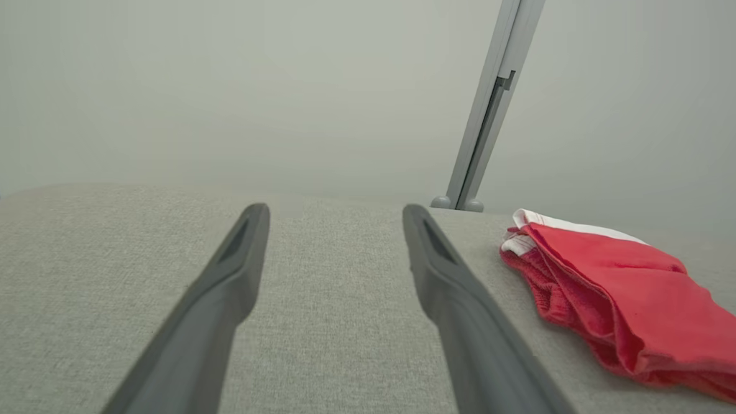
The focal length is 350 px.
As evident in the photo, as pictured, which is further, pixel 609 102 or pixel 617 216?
pixel 617 216

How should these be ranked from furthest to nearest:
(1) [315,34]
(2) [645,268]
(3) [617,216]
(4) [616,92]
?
(3) [617,216] → (4) [616,92] → (1) [315,34] → (2) [645,268]

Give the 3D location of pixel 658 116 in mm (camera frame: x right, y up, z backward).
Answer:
(560, 175, -678)

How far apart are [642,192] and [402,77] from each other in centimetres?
58.1

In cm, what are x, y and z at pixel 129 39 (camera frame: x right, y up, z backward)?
(-40.6, 28.6, -55.2)

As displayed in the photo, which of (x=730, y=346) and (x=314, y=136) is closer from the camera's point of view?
(x=730, y=346)

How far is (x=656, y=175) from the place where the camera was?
2.443ft

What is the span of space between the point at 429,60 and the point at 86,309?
580 mm

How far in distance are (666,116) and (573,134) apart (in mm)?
181

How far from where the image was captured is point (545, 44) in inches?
23.71

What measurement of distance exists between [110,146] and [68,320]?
0.560m

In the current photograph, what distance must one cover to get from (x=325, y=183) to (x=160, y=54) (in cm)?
37.6

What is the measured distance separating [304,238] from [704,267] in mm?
435

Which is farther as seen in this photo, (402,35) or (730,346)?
(402,35)

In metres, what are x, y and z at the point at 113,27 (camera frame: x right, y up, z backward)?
(-0.427, 0.302, -0.541)

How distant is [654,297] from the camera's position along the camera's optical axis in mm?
246

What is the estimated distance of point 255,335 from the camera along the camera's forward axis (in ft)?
0.746

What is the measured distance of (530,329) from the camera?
265 millimetres

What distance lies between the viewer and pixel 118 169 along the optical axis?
2.195ft

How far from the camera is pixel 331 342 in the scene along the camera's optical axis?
0.231 metres

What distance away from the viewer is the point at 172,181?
684 mm

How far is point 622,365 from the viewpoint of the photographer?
0.216m

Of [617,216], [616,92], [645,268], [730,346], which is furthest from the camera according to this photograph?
[617,216]
